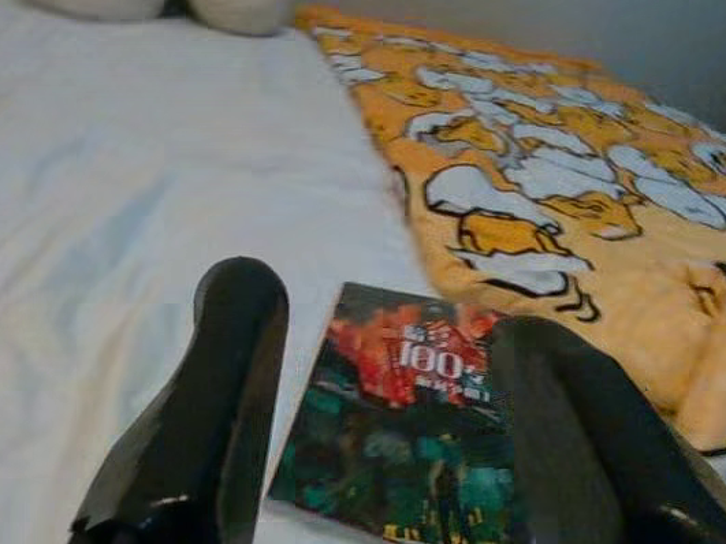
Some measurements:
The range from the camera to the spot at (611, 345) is forty-one centimetres.
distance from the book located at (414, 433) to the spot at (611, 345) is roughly seventeen centimetres
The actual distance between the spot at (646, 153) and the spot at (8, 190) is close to eighty-five centimetres.
